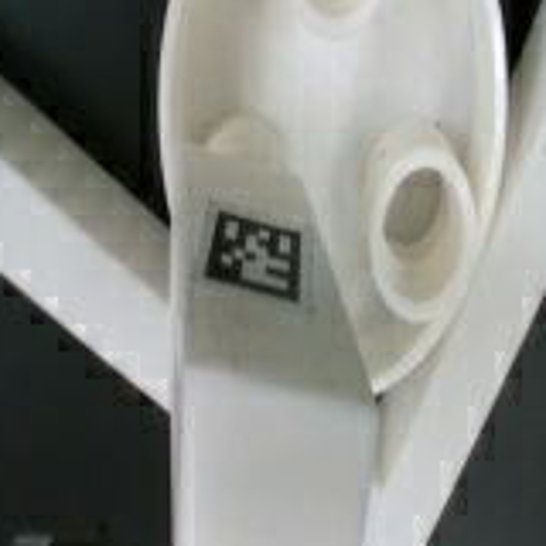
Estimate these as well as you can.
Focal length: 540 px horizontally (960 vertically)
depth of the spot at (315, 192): 183 millimeters
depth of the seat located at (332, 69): 174 millimeters
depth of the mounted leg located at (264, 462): 99 millimeters
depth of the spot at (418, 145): 159 millimeters
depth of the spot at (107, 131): 193 millimeters
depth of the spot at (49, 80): 191 millimeters
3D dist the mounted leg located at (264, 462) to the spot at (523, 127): 109 millimeters
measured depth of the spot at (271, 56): 175 millimeters
